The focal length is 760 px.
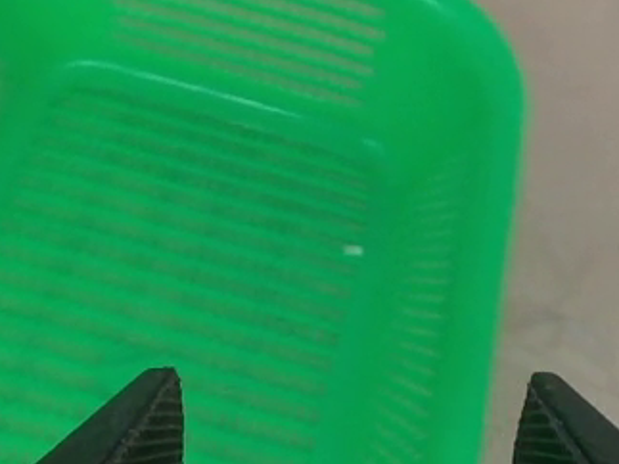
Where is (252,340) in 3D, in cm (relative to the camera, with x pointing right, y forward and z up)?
(-2.6, 35.4, -4.9)

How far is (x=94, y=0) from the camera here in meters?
0.373

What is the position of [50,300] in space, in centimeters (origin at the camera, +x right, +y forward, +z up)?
(-11.7, 35.2, -3.0)

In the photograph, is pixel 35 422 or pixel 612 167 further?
pixel 612 167

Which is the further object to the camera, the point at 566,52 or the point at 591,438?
the point at 566,52

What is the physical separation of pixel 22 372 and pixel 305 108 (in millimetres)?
183

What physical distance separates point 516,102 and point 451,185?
44 millimetres

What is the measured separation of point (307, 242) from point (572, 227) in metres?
0.142

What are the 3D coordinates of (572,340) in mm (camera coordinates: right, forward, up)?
(130, 372, -53)

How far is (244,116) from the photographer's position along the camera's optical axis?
15.57 inches

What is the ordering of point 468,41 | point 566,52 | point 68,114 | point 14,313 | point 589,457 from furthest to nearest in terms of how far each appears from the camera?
1. point 566,52
2. point 68,114
3. point 14,313
4. point 468,41
5. point 589,457

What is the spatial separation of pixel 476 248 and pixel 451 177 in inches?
1.94

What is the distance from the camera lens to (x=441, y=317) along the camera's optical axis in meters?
0.290

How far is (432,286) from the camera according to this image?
30.8 centimetres

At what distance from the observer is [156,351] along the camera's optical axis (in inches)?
13.67

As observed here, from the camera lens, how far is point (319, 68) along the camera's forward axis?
36.9 centimetres

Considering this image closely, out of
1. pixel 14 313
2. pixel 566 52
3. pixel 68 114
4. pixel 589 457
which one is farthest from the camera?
pixel 566 52

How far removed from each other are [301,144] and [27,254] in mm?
142

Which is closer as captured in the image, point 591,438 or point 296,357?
point 591,438

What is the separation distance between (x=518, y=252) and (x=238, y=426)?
0.163 metres

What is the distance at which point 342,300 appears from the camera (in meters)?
0.364

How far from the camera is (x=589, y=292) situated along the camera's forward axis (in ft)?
1.254

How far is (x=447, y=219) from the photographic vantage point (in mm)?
311
